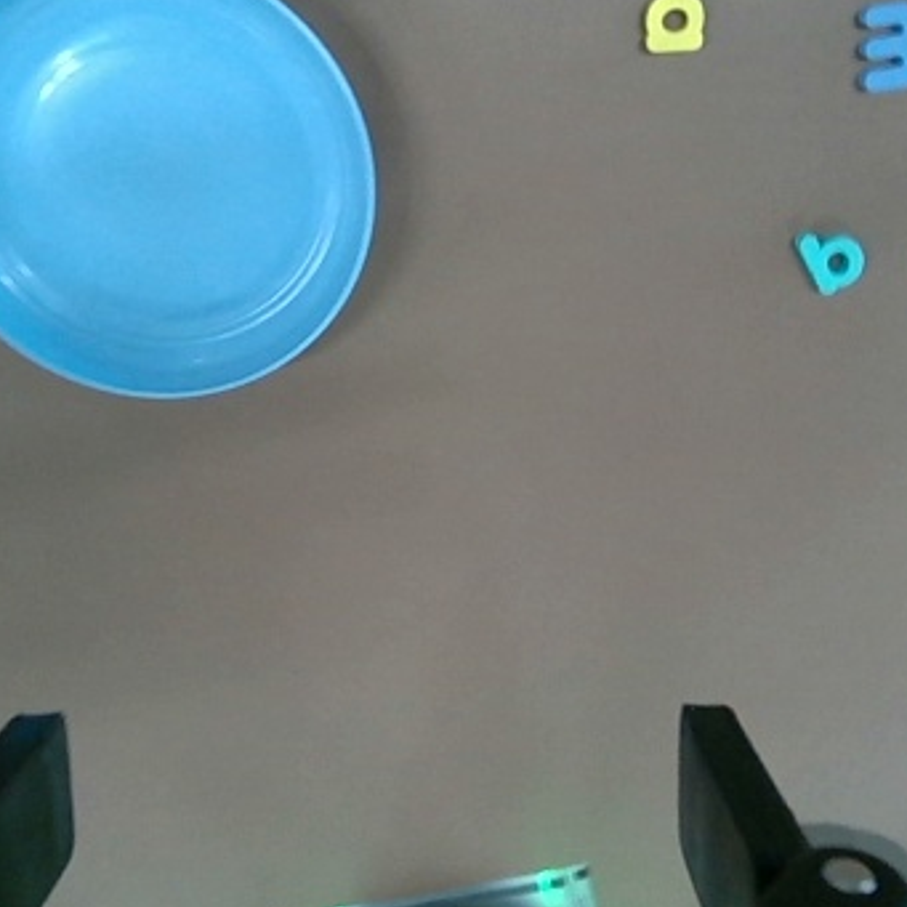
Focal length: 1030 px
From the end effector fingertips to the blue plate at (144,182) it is 34.5 centimeters.
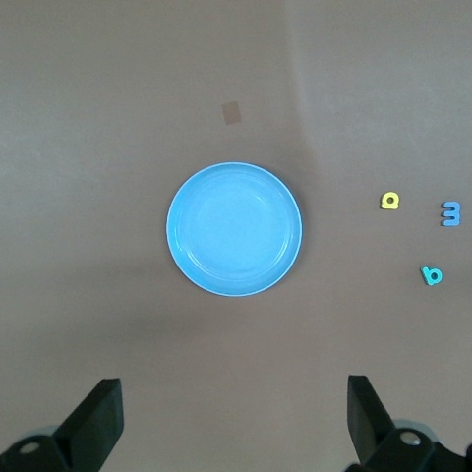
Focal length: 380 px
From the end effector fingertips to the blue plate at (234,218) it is 42.2 centimeters.
